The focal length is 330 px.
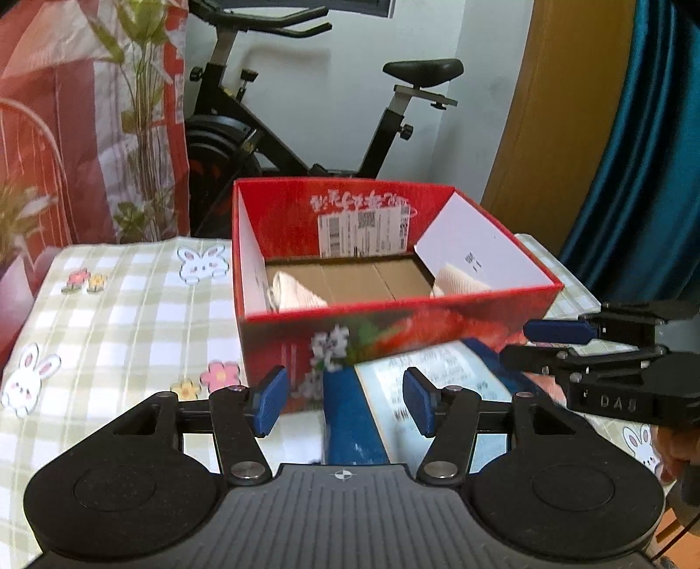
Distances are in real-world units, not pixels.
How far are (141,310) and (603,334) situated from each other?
1.532 feet

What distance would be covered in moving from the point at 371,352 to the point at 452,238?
0.819 feet

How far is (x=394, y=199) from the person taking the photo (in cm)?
42.3

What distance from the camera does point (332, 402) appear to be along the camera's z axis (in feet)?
0.706

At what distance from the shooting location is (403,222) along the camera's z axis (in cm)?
44.8

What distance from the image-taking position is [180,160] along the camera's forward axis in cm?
81.6

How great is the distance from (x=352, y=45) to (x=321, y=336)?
121.4 cm

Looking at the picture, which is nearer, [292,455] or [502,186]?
[292,455]

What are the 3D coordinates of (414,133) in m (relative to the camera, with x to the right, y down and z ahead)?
(0.286, -0.657, 1.191)

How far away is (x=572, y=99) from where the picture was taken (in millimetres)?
541

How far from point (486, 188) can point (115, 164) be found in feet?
2.959

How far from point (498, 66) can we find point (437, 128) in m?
0.463

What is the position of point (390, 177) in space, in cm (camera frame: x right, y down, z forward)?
(19.6, -50.1, 132.3)

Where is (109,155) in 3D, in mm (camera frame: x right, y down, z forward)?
(-479, -286, 496)

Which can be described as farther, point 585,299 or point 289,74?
point 289,74

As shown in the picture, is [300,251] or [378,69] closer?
[300,251]

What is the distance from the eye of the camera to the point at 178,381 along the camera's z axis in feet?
0.943

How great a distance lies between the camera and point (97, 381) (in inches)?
10.27

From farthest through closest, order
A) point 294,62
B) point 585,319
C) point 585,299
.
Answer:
1. point 294,62
2. point 585,299
3. point 585,319

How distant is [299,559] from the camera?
0.037 meters

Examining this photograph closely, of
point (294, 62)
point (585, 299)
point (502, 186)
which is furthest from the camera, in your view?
point (294, 62)

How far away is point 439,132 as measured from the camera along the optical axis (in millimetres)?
1173

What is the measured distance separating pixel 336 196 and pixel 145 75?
593 mm
